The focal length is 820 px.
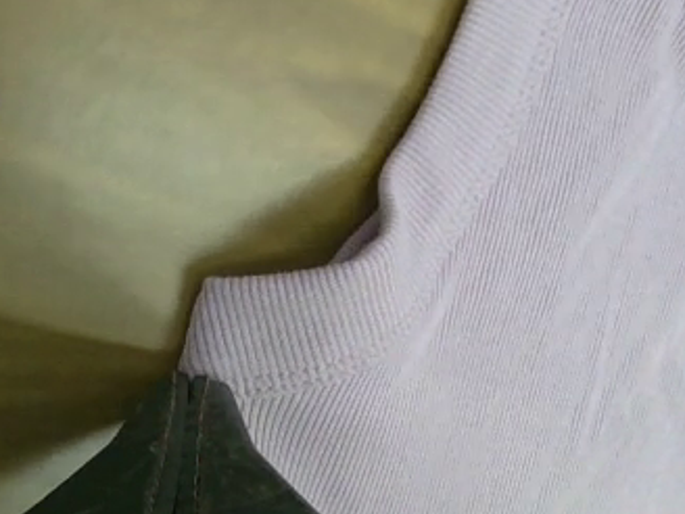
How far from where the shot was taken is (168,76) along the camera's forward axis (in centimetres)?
13.3

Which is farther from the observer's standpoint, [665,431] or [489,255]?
[665,431]

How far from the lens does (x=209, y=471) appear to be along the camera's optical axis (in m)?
0.095

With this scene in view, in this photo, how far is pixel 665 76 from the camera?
7.82 inches

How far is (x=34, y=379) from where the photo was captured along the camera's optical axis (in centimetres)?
13.2

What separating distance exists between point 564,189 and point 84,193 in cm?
11.0

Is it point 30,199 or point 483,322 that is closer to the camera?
point 30,199

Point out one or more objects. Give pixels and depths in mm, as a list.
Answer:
- ribbed cloth [596,212]: 200 mm

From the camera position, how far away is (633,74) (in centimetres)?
19.3

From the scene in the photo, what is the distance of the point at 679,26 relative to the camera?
196 millimetres

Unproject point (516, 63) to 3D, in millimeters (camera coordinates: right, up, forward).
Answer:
(34, 39, 174)

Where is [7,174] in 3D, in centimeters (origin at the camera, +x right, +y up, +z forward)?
(-5.2, 1.3, 12.2)

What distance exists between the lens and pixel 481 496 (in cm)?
20.4

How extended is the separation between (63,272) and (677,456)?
0.623 feet

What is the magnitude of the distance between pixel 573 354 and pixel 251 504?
14.0cm

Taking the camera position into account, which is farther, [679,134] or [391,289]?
[679,134]

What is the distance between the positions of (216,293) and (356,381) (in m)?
0.038

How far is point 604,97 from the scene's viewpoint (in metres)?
0.191
